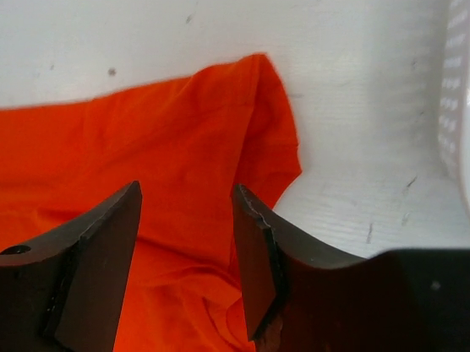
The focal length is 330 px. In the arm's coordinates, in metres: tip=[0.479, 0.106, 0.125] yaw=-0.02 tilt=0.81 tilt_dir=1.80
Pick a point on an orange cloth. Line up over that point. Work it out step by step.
Orange cloth: at (14, 174)
Where the gripper would land: (224, 164)
Gap right in the picture ≈ -0.194 m
Gap up in the picture ≈ -0.019 m
Picture right, in the arm's axes = (cos(yaw), sin(yaw)) = (cos(-0.02), sin(-0.02)) = (1.000, -0.020)
Picture up, in the arm's axes = (-sin(yaw), cos(yaw)) = (0.020, 1.000)
Move = gap right × picture right + gap up × picture up = -0.194 × (1.000, -0.020) + (-0.019) × (0.020, 1.000) = (-0.194, -0.015) m
New position = tip + move = (0.479, 0.106) + (-0.194, -0.015) = (0.285, 0.091) m
Length of the move = √((-0.194)² + (-0.015)²) = 0.195 m
Lined up already (within 0.02 m)? 0.195 ≥ 0.02, so no
